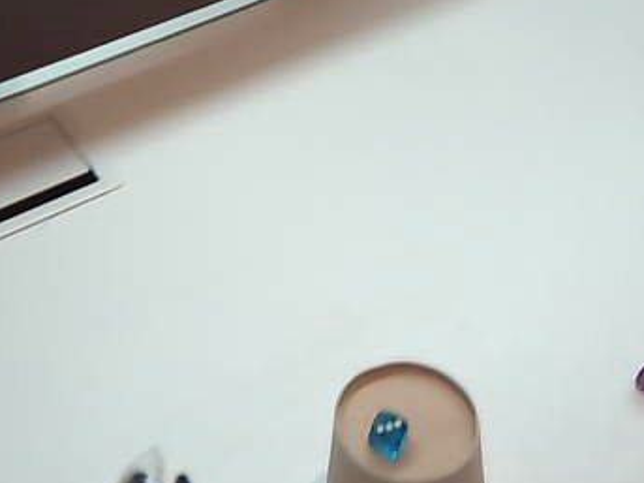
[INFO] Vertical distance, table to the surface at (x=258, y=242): 0.0 cm
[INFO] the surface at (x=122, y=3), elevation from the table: 5.4 cm
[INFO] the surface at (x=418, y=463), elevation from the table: 9.2 cm
